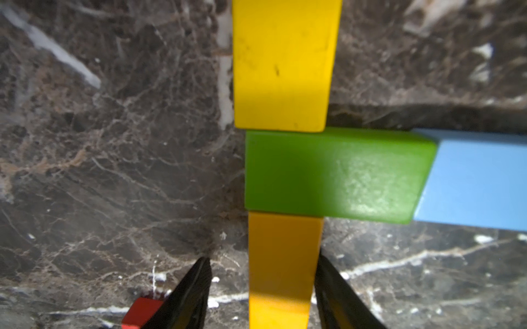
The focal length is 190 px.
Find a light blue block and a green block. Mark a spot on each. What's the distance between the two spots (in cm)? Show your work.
Light blue block: pixel (474, 192), depth: about 6.0 cm
Green block: pixel (355, 174), depth: about 6.1 cm
Difference in the image plane: about 3.8 cm
Depth difference = 6.1 - 6.0 = 0.1 cm
Distance = sqrt(difference in the image plane^2 + depth difference^2) = sqrt(3.8^2 + 0.1^2) = 3.8 cm
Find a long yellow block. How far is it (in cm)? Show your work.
Location: (284, 33)
Opposite edges: (233, 66), (332, 66)
Apparent span = 332 - 233 = 99 px
Actual span: about 2.9 cm
Depth = focal length * actual span / apparent span = 190 * 2.9 / 99 = 5.6 cm
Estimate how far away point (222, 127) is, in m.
0.08
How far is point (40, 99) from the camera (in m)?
0.08
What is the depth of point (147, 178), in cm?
8.9
